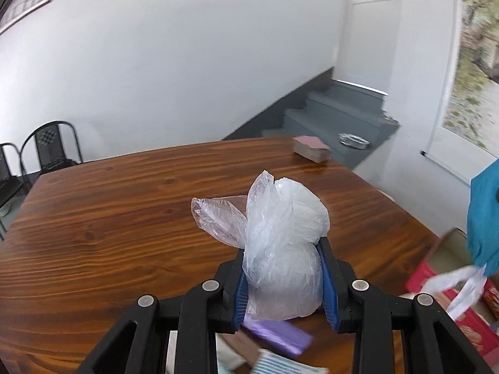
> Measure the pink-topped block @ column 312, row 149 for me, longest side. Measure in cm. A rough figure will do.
around 12 cm
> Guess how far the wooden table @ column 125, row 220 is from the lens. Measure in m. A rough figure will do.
around 0.33 m
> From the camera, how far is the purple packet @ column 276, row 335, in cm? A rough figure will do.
around 19 cm
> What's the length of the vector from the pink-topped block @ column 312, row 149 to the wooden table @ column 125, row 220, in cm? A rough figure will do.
around 50 cm
